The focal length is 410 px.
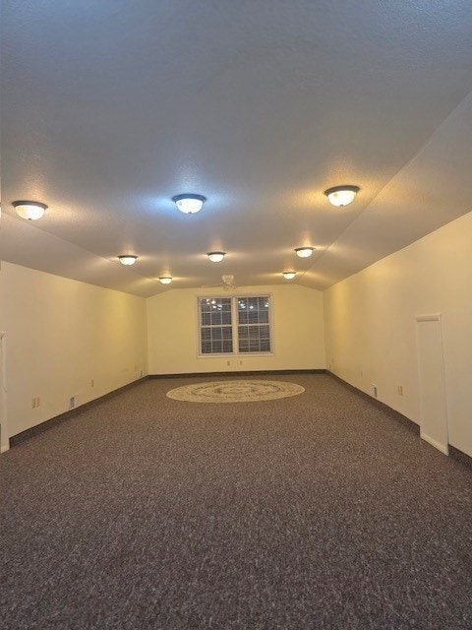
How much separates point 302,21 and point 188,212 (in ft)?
6.84

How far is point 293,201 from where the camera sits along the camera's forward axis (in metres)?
3.71

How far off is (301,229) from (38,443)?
4137 millimetres

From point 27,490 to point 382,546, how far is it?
2920 millimetres

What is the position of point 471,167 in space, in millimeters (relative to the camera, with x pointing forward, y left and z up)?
(2760, -1571, 981)

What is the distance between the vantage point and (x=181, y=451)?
15.1 feet

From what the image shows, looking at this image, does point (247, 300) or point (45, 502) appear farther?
point (247, 300)

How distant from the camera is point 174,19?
59.2 inches

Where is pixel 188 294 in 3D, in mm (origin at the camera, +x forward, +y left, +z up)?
(11422, 1317, 557)

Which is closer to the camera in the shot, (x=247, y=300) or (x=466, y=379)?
(x=466, y=379)

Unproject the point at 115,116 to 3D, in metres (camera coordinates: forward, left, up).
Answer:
(2.16, 0.63, 1.03)

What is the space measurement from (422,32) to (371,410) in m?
5.60

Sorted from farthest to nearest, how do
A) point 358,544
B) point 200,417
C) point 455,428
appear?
point 200,417 → point 455,428 → point 358,544

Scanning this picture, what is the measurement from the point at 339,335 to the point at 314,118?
293 inches

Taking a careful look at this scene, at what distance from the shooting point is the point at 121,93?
196cm

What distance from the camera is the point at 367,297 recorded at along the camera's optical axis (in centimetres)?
695

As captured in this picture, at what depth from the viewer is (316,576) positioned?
2.22m

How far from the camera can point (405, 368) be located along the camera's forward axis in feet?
17.5

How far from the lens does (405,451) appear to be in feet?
14.3

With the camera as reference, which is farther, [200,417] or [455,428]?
[200,417]

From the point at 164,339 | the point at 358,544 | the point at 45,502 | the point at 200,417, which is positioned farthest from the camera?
the point at 164,339

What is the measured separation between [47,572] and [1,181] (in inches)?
99.2

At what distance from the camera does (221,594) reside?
210 cm
